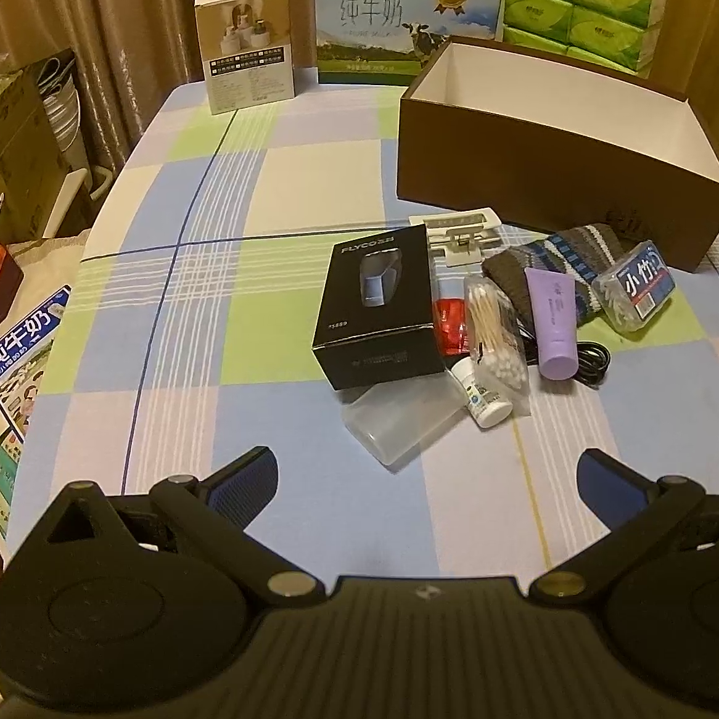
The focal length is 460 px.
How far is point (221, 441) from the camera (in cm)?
30.1
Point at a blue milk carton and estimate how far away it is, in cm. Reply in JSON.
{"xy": [383, 14], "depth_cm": 54.9}
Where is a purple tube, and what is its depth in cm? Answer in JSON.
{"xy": [550, 289], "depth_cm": 36.2}
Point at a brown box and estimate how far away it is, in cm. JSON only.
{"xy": [554, 142], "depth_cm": 37.6}
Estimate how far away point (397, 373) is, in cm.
30.1
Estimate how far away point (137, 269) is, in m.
0.394
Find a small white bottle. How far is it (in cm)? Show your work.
Position in the image: (486, 404)
Edges: (452, 367), (501, 421)
Size in pixels = √((501 − 452)² + (421 − 367)²) = 73 px
True size ≈ 5.2 cm
Distance = focal length × true size ÷ size in pixels = 460 × 5.2 ÷ 73 = 32.8 cm
